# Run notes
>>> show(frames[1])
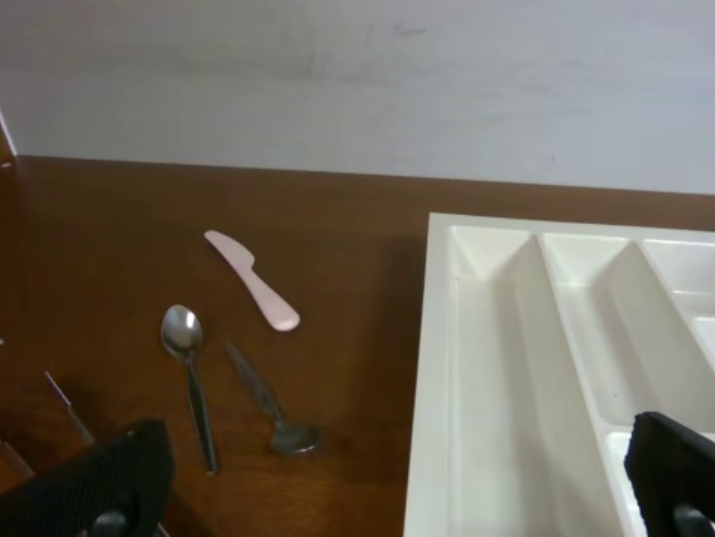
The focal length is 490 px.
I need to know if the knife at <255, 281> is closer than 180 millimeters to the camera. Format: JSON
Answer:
{"value": false}
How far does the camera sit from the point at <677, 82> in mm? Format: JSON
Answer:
{"value_mm": 515}
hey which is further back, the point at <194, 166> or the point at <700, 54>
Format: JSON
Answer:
{"value": "point at <194, 166>"}
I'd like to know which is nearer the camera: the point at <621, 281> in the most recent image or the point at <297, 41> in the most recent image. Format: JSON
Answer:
{"value": "point at <621, 281> in the most recent image"}
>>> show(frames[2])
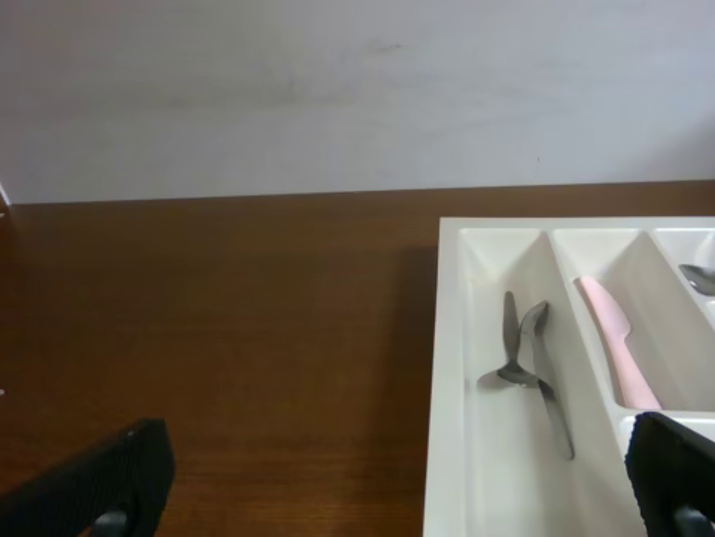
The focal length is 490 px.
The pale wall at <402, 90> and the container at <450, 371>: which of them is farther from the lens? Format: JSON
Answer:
{"value": "pale wall"}
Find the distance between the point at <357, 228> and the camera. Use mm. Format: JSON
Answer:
{"value_mm": 539}
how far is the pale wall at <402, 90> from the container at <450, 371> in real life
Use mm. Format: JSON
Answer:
{"value_mm": 381}
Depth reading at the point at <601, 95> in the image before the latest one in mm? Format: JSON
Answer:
{"value_mm": 537}
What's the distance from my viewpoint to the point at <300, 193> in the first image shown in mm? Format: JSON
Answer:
{"value_mm": 588}
